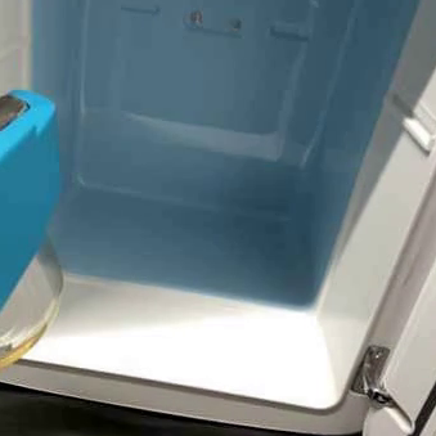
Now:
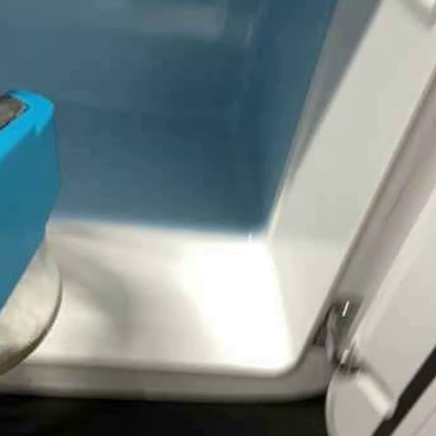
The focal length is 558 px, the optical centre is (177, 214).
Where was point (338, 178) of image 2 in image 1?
[370, 258]
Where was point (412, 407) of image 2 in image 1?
[426, 422]
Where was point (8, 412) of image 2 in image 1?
[115, 424]
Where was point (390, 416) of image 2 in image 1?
[412, 431]
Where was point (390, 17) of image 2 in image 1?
[403, 152]
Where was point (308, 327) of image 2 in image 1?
[348, 371]
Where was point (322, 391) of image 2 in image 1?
[359, 429]
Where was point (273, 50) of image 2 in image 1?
[322, 171]
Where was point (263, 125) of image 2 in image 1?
[313, 226]
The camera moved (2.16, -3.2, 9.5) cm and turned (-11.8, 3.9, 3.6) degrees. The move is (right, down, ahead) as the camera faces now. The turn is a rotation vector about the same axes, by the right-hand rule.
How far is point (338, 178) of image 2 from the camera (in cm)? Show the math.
In image 1: (370, 258)
Lens distortion: small
Corrected for the turn = (370, 258) rotated by (11.8, -3.9, -3.6) degrees = (328, 132)
Disparity in y = 132 - 178 = -46 px
Pixels from centre = 132 - 214 = -82 px
Depth = (focal length * move down - pixels from centre * move ahead) / disparity = (558 * (-3.2) - (-82) * 9.5) / (-46) = (-1785.6 - (-779)) / (-46) = -1006.6 / (-46) = 21.9 cm
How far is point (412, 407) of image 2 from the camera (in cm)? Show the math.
In image 1: (426, 422)
Lens distortion: small
Corrected for the turn = (426, 422) rotated by (11.8, -3.9, -3.6) degrees = (379, 282)
Disparity in y = 282 - 407 = -125 px
Pixels from centre = 282 - 214 = 68 px
Depth = (focal length * move down - pixels from centre * move ahead) / disparity = (558 * (-3.2) - 68 * 9.5) / (-125) = (-1785.6 - 646) / (-125) = -2431.6 / (-125) = 19.5 cm
